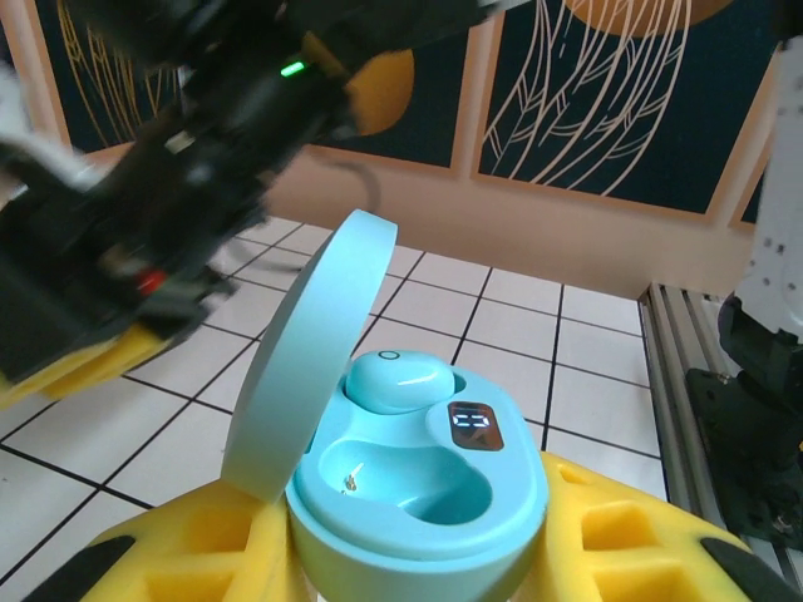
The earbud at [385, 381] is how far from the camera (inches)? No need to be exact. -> 3
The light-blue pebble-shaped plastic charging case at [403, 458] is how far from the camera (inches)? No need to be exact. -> 3
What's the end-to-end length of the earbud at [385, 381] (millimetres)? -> 20
